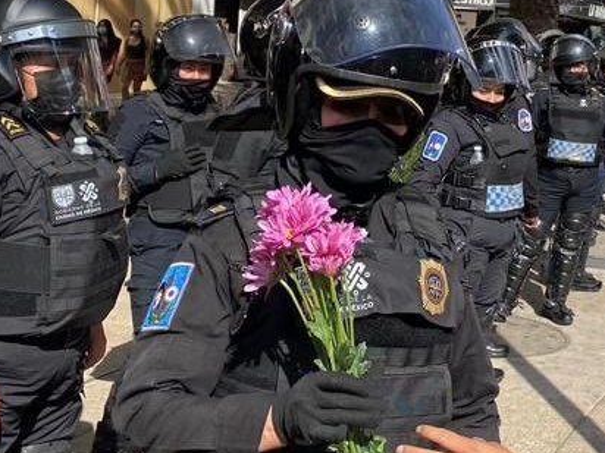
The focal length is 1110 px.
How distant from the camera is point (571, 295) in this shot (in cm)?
854

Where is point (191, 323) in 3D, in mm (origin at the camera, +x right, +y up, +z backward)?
(-197, -172, -2041)

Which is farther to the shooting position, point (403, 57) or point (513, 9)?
point (513, 9)

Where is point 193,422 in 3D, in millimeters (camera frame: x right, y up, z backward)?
(-180, -327, -1915)

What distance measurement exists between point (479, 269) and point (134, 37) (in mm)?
10809

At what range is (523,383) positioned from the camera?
623 centimetres

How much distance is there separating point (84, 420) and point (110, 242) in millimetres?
2023

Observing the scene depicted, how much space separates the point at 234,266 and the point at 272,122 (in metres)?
0.49

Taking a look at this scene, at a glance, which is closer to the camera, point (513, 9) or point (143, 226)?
point (143, 226)

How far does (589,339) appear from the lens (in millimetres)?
7302

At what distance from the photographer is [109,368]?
6.14 metres

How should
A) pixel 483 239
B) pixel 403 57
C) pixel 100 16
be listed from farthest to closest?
1. pixel 100 16
2. pixel 483 239
3. pixel 403 57

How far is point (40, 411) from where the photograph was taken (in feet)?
11.3

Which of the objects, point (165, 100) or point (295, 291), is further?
point (165, 100)

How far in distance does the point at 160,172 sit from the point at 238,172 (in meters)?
2.37

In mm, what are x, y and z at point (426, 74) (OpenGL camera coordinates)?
(237, 291, -2100)

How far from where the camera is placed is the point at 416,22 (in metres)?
2.11

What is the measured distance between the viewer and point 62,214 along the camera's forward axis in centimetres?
339

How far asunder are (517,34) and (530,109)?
0.78 metres

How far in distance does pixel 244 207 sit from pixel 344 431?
525 millimetres

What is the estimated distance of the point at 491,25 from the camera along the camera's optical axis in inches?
324

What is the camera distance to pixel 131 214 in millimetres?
5503

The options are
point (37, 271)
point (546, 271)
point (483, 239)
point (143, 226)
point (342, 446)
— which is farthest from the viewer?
point (546, 271)
